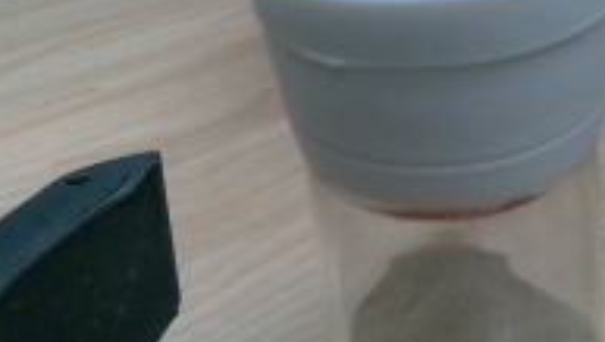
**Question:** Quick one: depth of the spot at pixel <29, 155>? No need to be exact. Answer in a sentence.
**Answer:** The depth is 0.32 m.

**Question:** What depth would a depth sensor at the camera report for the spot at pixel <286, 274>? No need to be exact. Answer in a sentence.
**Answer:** It's 0.24 m away.

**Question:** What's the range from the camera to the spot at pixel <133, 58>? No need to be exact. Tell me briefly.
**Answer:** Close to 0.38 m.

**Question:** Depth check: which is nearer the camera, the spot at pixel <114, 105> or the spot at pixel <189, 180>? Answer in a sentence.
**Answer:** That would be the spot at pixel <189, 180>.

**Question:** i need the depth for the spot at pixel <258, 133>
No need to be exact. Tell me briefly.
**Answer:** Depth: 0.31 m.

